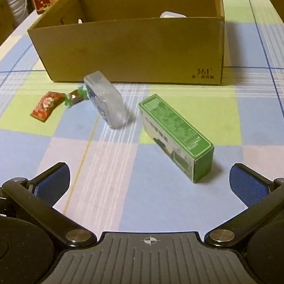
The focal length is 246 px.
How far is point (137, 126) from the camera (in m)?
0.379
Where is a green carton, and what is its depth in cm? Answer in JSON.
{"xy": [177, 137], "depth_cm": 28.4}
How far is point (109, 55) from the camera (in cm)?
40.6
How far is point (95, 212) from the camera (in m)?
0.288
